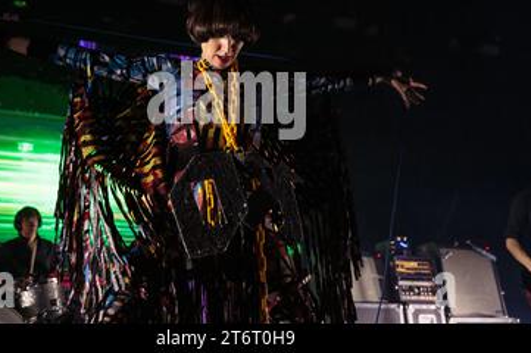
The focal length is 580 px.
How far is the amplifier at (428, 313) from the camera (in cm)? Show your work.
Edges: (405, 313), (445, 313)
True size ≈ 34.4 cm
Size in pixels = 445 - 405 = 40 px
Distance from the camera = focal length · true size / size in pixels = 580 · 34.4 / 40 = 498.8 cm
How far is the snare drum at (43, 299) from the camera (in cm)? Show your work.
Edges: (15, 299), (63, 299)
True size ≈ 34.0 cm
Size in pixels = 63 - 15 = 48 px
Distance from the camera = focal length · true size / size in pixels = 580 · 34.0 / 48 = 410.8 cm
